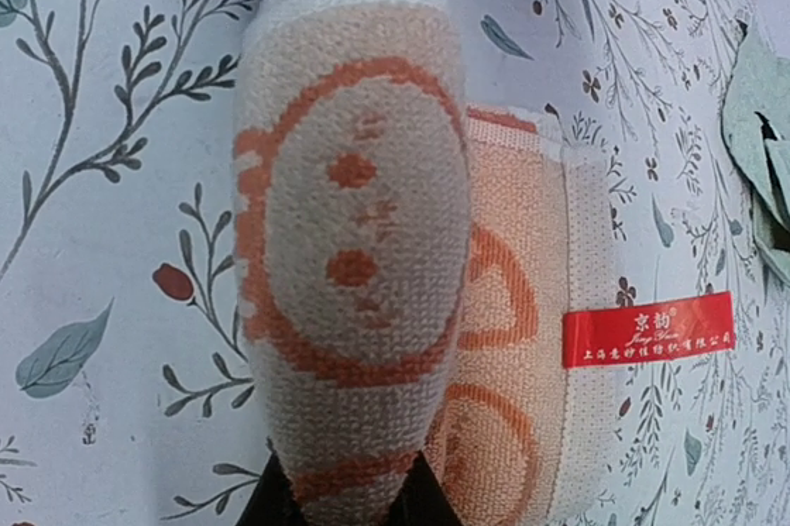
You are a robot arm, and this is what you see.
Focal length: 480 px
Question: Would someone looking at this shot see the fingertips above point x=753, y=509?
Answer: yes

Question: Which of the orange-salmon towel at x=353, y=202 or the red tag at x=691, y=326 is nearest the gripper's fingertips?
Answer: orange-salmon towel

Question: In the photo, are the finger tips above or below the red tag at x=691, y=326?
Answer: below

